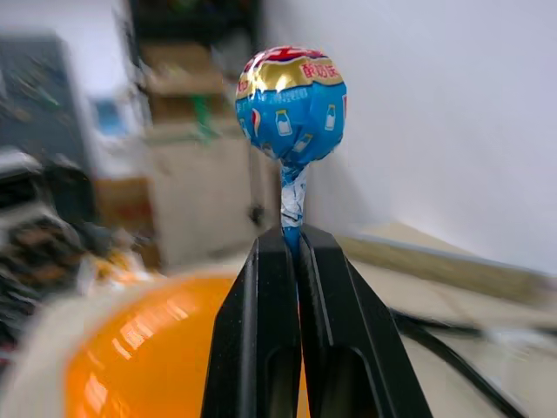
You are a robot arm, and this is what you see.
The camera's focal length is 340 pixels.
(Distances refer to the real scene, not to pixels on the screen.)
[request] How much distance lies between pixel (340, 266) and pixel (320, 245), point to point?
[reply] 1.0 cm.
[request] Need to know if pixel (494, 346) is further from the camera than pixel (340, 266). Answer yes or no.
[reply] Yes.
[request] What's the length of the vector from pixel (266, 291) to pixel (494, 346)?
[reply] 43.8 cm.
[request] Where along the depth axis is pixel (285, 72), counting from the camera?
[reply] 8.9 cm.
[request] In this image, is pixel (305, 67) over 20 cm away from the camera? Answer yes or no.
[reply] No.
